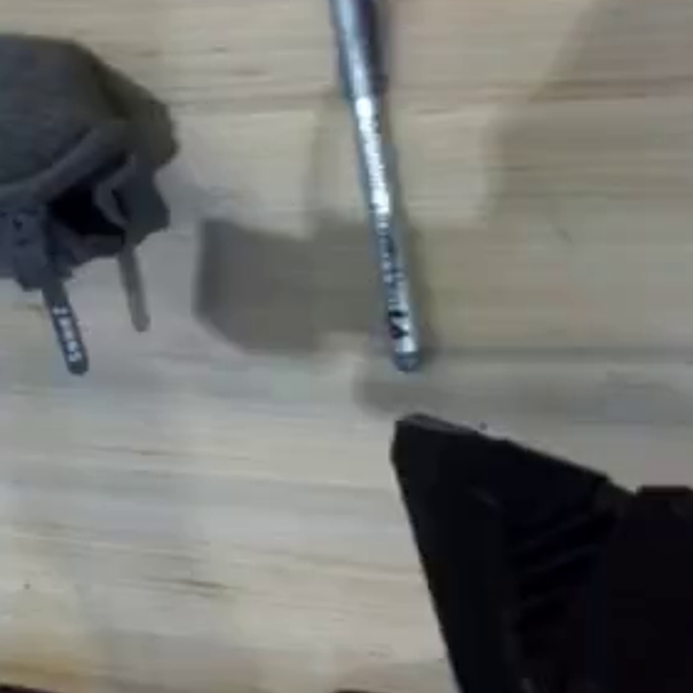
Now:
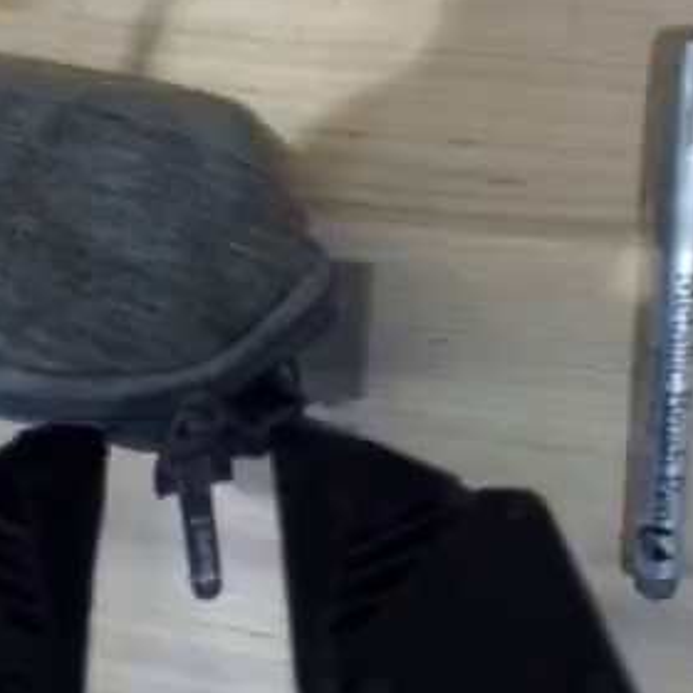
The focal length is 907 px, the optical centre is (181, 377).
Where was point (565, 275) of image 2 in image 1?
[303, 135]
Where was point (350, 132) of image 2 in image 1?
[148, 52]
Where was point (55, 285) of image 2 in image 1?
out of view
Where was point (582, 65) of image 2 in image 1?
out of view
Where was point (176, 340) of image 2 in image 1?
[6, 163]
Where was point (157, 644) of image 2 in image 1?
[77, 472]
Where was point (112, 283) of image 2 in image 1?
out of view
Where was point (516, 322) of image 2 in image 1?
[277, 174]
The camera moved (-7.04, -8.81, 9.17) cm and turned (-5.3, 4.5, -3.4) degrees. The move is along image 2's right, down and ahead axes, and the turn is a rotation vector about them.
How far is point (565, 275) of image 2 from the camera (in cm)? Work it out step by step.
Same point in image 1: (303, 135)
Lens distortion: small
Without the rotation = (303, 135) rotated by (5.3, -4.5, 3.4) degrees = (250, 51)
Parallax in x = 250 − 565 = -315 px
Pixels from centre = 250 − 181 = 69 px
Depth = (focal length × move right − pixels from centre × move ahead) ÷ parallax = (907 × (-7.04) − 69 × 9.17) ÷ (-315) = (-6385.28 − 632.73) ÷ (-315) = -7018.01 ÷ (-315) = 22.3 cm
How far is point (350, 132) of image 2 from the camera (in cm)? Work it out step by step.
Same point in image 1: (148, 52)
Lens distortion: small
Without the rotation = (148, 52) rotated by (5.3, -4.5, 3.4) degrees = (96, -52)
Parallax in x = 96 − 350 = -254 px
Pixels from centre = 96 − 181 = -85 px
Depth = (focal length × move right − pixels from centre × move ahead) ÷ parallax = (907 × (-7.04) − (-85) × 9.17) ÷ (-254) = (-6385.28 − (-779.45)) ÷ (-254) = -5605.83 ÷ (-254) = 22.1 cm
